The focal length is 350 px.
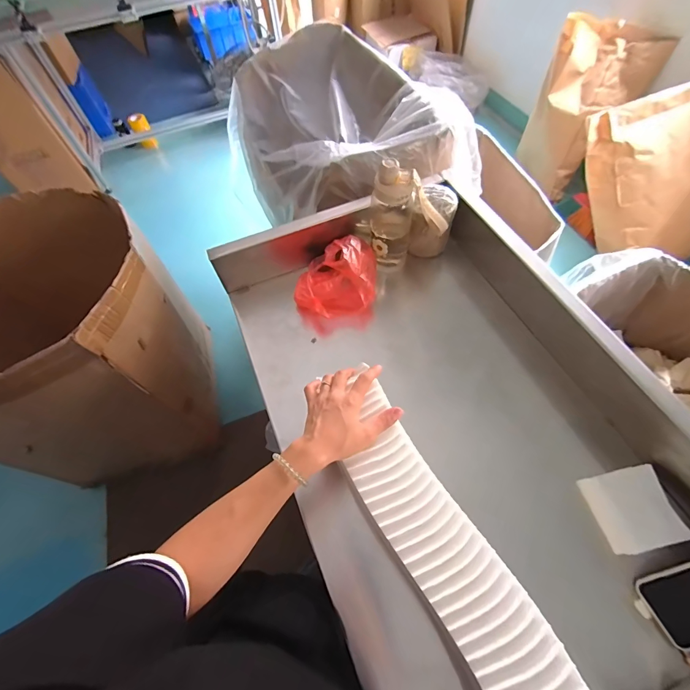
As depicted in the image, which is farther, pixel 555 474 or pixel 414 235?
pixel 414 235

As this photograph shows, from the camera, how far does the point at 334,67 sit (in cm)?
100.6

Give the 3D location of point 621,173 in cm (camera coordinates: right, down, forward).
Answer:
(116.7, -72.5, 147.9)

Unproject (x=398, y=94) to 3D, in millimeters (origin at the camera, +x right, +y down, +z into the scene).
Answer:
(129, -603, 845)

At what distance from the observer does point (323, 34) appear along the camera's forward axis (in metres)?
1.034

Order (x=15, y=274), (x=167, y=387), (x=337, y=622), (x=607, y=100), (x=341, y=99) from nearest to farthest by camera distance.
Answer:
1. (x=337, y=622)
2. (x=341, y=99)
3. (x=167, y=387)
4. (x=15, y=274)
5. (x=607, y=100)

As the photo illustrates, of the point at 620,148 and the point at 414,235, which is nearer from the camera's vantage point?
the point at 414,235

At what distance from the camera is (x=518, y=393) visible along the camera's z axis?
61.0cm

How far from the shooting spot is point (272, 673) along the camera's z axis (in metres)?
0.267

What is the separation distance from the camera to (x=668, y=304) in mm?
840

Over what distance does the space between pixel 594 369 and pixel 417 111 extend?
65.1 centimetres

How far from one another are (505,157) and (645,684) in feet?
4.502

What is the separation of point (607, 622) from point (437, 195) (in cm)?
69.8

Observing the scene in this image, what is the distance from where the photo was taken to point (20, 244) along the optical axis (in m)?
1.130

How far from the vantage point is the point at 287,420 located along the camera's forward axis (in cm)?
58.8

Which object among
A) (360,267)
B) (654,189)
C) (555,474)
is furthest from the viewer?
(654,189)

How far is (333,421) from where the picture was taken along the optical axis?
44.6 centimetres

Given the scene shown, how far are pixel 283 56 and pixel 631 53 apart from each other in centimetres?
155.6

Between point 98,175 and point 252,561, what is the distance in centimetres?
264.7

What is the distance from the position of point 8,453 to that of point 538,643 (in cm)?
125.8

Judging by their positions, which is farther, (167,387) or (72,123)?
(72,123)

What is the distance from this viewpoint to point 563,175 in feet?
5.930

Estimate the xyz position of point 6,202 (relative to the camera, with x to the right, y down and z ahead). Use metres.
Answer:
(-0.992, -0.418, 1.027)
